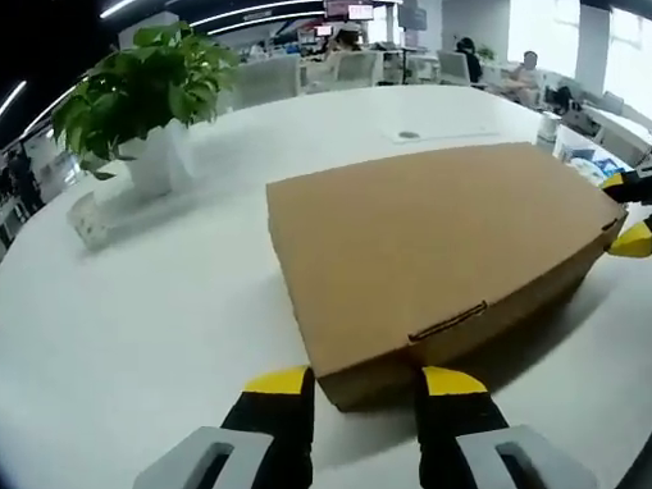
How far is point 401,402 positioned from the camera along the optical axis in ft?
0.511

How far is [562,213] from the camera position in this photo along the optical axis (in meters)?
0.142

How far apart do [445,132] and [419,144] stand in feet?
0.343

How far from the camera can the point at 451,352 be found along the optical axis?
0.416ft

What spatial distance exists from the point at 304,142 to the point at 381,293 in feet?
1.496

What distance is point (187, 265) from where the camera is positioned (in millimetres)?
287

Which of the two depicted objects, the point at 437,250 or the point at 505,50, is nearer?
the point at 437,250

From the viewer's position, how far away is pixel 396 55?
397.2cm

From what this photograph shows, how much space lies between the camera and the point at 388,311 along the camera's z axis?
11.1 cm

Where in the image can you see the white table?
[117,339]

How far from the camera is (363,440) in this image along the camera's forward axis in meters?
0.140

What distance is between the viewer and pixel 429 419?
0.064m

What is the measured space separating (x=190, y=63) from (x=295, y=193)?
15.79 inches

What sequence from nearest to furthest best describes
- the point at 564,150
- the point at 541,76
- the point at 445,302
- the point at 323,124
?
the point at 445,302
the point at 564,150
the point at 323,124
the point at 541,76

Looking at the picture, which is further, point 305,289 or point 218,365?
point 218,365

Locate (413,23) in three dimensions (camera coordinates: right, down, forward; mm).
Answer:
(1041, -2983, 2597)

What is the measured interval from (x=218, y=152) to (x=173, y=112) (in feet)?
0.844

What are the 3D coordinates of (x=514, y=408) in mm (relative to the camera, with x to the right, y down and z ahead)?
(129, 117, 130)
